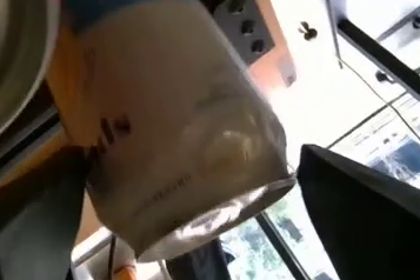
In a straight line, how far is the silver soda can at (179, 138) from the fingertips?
That's about 15 millimetres.

